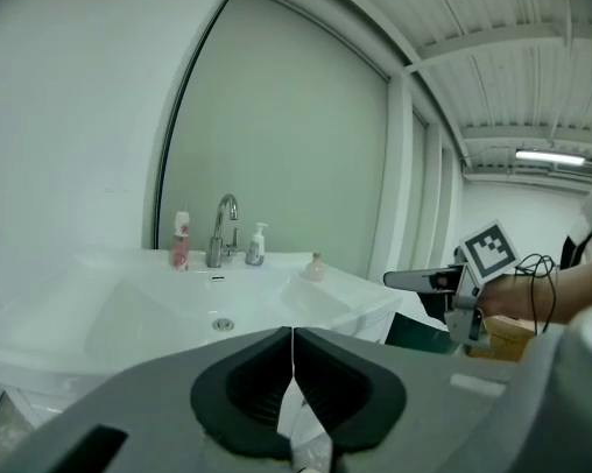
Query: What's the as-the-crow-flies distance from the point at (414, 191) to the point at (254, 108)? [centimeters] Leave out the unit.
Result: 186.8
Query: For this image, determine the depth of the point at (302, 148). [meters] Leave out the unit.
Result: 0.956
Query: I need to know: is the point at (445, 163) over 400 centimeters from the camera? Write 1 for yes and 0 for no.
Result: 0
